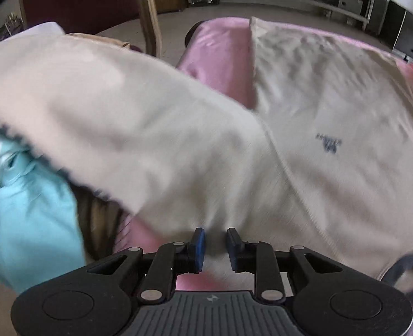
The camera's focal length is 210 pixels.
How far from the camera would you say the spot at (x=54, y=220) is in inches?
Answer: approx. 5.3 in
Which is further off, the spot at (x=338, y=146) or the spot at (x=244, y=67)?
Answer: the spot at (x=244, y=67)
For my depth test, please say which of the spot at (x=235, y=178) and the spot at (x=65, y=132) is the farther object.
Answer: the spot at (x=235, y=178)
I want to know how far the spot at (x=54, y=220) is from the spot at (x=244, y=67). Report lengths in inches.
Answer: approx. 11.9 in
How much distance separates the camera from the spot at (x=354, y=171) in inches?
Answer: approx. 6.9 in
